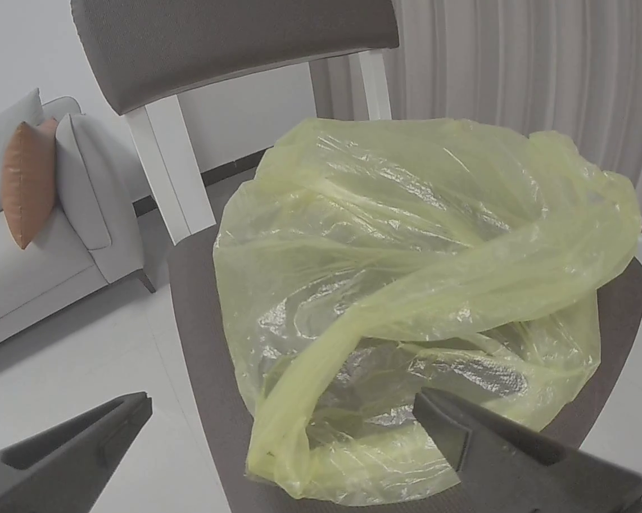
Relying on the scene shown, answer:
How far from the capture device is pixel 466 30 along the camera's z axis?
101.1cm

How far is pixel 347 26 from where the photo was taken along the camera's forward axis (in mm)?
316

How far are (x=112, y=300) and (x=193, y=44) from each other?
990 mm

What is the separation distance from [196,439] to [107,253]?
23.72 inches

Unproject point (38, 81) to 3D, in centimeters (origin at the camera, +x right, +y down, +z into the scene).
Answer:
(-125.8, -82.1, 80.7)

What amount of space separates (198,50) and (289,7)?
121 millimetres

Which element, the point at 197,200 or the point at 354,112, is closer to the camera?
the point at 197,200

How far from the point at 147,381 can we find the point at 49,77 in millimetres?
1416

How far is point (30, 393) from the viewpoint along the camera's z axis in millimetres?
559

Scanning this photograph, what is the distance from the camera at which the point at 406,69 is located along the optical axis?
4.301 ft

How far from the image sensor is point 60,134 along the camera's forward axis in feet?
1.867

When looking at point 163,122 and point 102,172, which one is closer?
point 102,172

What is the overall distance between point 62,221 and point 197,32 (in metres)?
0.727

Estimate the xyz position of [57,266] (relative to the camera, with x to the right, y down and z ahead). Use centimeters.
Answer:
(-75.2, 3.2, 62.8)

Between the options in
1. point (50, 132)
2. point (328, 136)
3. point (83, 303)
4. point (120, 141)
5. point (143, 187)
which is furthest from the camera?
point (143, 187)

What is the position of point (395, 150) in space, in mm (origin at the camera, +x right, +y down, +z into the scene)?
(61, -84, 226)

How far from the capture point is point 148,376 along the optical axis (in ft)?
2.112

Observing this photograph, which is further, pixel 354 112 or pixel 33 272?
pixel 354 112

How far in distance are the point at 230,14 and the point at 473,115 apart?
1.308m

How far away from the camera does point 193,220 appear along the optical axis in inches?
37.35

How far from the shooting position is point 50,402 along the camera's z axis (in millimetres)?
550

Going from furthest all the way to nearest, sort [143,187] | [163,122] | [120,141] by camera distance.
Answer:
[143,187] → [120,141] → [163,122]

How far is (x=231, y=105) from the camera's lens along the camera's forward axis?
1.561m
